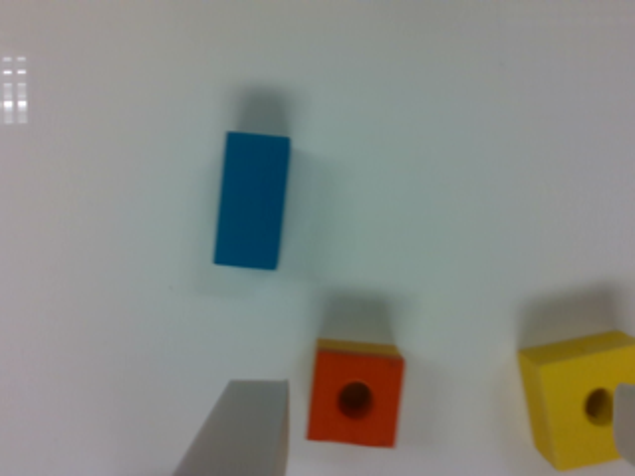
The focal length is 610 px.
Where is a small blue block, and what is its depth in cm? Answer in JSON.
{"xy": [256, 159], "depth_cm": 27.0}
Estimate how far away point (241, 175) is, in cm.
27.1
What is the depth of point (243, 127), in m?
0.296
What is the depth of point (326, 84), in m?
0.296
